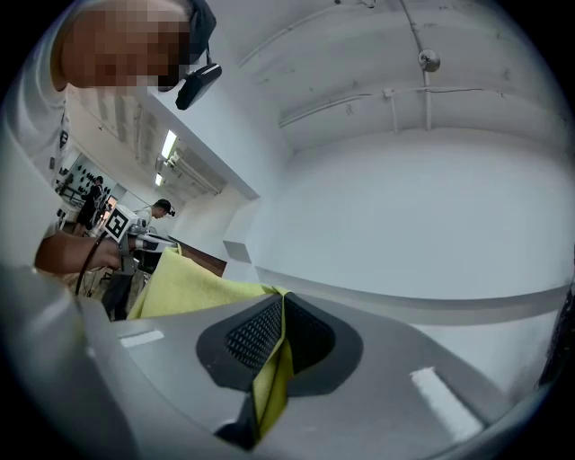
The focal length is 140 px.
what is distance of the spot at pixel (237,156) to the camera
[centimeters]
~115.0cm
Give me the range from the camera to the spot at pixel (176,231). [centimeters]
~416.4cm
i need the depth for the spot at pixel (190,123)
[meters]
~0.771m
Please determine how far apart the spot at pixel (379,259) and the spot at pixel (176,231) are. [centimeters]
~572.9cm
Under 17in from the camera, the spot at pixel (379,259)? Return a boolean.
false
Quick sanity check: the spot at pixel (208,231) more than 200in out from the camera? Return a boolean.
false
